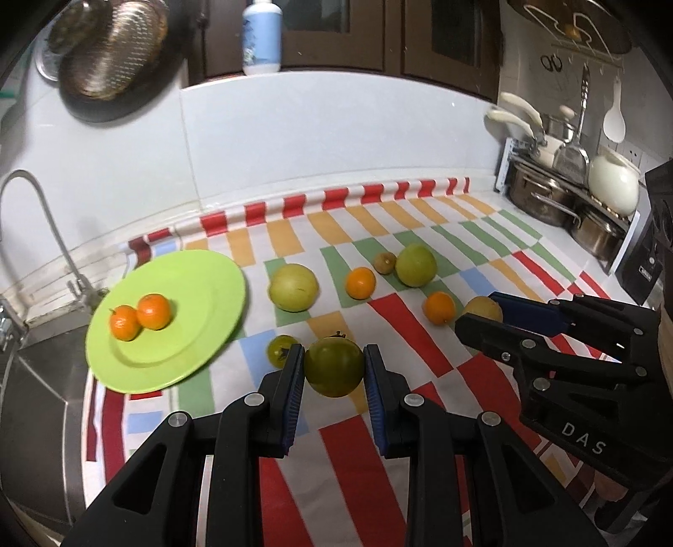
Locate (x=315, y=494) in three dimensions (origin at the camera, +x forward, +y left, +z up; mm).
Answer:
(138, 12, -145)

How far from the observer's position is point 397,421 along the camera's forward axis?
2.86 inches

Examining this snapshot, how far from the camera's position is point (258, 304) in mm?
275

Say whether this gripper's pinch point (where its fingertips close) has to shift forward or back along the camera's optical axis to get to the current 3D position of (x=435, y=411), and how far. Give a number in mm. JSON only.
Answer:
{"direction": "back", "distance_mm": 60}

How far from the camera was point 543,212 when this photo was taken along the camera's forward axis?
0.46 m

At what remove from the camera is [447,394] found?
19.5 cm

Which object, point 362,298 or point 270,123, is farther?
point 270,123

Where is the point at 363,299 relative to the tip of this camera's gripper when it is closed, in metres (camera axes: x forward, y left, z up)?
(0.150, -0.033, 0.020)

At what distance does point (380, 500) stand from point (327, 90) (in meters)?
0.50

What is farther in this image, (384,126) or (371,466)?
(384,126)

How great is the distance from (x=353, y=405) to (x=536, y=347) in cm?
14.7

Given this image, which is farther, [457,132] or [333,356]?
[457,132]

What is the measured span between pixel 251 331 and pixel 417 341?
16.4cm

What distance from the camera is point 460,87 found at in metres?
0.44

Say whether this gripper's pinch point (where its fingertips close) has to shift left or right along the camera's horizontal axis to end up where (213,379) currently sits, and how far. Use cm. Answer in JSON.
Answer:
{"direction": "left", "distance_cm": 10.7}

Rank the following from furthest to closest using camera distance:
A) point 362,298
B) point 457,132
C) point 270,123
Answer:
point 457,132 > point 270,123 > point 362,298

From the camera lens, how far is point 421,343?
0.775ft

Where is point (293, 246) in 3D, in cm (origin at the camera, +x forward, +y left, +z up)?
(35.8, 5.6, 5.6)

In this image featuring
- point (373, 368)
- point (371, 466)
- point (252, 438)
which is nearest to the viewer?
point (252, 438)

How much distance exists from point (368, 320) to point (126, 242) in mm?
395

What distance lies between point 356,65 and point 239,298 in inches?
18.31

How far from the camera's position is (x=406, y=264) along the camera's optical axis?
275 mm

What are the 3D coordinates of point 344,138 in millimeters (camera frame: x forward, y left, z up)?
(391, -19, 253)

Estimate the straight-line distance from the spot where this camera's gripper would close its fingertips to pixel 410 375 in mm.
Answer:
114

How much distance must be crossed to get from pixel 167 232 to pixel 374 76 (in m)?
0.43

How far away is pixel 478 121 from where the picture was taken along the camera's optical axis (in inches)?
17.61

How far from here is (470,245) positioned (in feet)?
1.21
